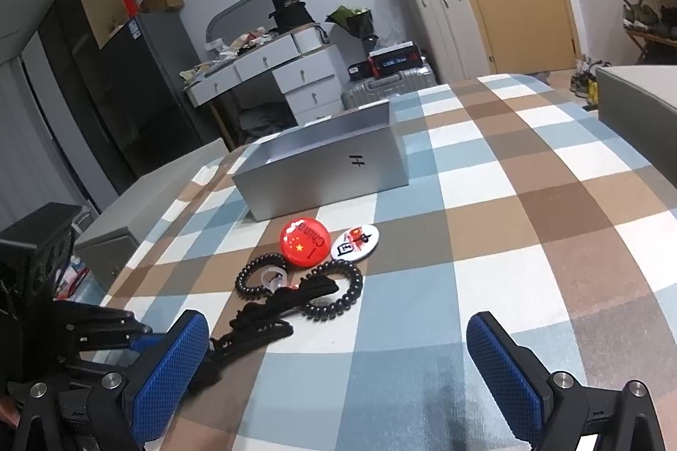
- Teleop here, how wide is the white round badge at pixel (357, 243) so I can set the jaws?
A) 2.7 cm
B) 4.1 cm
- B
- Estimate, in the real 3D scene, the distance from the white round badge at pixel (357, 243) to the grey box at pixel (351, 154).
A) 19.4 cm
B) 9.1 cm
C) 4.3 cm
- B
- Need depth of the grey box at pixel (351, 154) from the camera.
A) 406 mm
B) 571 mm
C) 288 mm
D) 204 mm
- C
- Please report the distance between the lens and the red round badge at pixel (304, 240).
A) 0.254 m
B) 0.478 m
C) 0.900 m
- A
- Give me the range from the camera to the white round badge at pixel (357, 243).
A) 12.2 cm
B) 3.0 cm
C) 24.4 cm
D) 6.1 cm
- C
